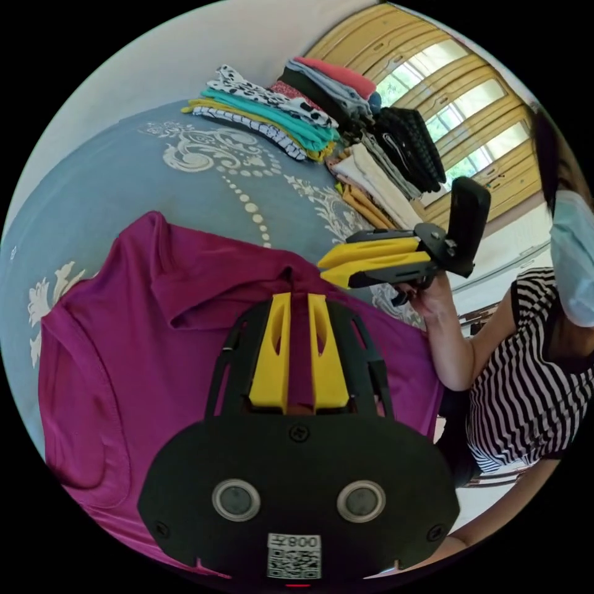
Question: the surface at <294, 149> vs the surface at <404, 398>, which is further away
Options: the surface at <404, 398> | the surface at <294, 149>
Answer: the surface at <294, 149>

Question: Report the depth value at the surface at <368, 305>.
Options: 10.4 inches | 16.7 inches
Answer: 10.4 inches

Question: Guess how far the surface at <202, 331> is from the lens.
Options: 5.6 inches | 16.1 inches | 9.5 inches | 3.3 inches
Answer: 5.6 inches

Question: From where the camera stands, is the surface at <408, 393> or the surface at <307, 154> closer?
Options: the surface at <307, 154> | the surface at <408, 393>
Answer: the surface at <408, 393>

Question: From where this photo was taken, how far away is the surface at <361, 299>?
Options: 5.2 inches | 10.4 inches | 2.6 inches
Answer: 10.4 inches

